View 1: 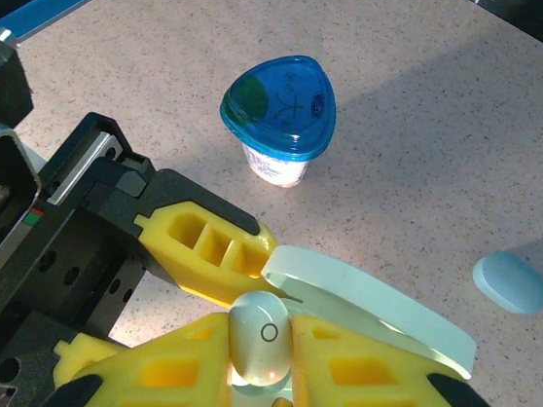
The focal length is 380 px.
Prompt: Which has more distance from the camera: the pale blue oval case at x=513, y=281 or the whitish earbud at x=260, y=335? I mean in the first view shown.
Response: pale blue oval case

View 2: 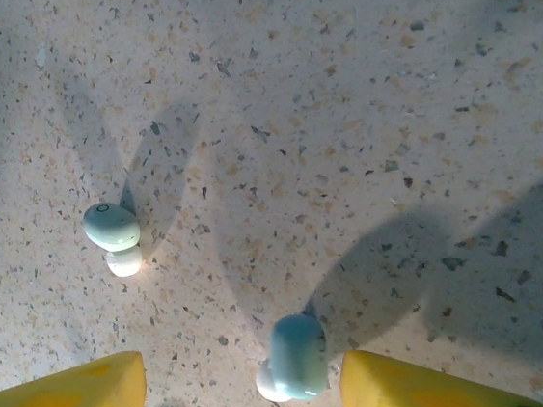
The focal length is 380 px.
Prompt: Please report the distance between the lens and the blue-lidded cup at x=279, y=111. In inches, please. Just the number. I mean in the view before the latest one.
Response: 12.6

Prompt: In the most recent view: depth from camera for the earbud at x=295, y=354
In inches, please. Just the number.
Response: 3.8

